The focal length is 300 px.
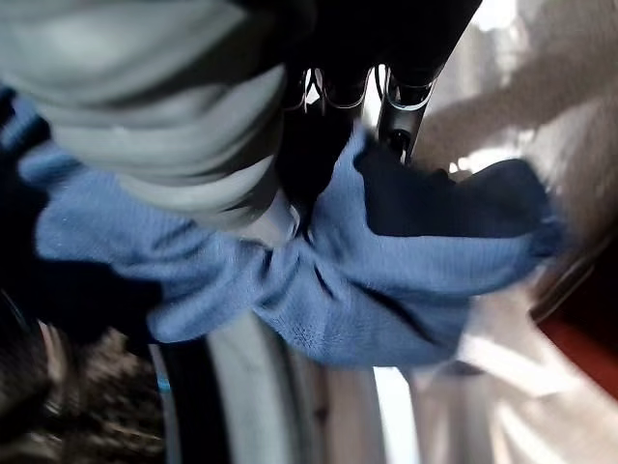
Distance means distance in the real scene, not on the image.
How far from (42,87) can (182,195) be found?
0.034m

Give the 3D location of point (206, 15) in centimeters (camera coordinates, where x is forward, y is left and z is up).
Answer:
(4.3, 1.3, 3.3)

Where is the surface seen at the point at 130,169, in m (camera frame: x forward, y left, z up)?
(0.068, 0.036, 0.017)

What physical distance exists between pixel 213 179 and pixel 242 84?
0.024m

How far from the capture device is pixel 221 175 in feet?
0.237

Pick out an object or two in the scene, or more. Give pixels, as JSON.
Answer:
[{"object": "blue garment", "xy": [386, 262]}]

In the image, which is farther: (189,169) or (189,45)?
(189,169)

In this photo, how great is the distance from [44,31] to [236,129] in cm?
3.1

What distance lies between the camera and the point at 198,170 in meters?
0.068

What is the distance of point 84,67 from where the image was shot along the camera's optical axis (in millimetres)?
43

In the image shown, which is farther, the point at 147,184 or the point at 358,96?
the point at 358,96

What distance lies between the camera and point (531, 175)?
0.330 ft

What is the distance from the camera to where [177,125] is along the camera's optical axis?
0.057 meters

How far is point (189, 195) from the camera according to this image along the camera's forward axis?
76 mm

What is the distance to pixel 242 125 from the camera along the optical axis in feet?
0.206

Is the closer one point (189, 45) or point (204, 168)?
point (189, 45)

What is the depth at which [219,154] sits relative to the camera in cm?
6.5
